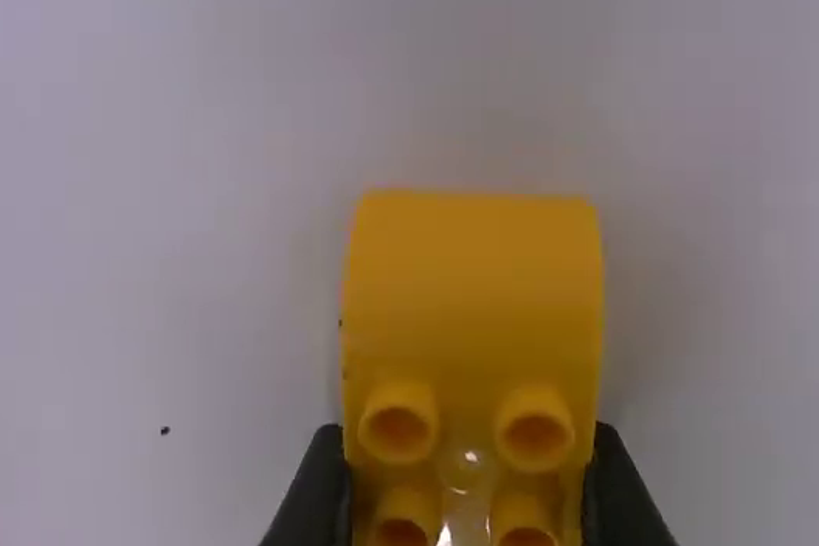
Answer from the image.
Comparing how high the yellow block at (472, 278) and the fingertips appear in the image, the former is higher.
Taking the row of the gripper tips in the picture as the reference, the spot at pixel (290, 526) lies below it.
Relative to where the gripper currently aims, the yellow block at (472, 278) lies 0.0 inches right and 1.5 inches up.
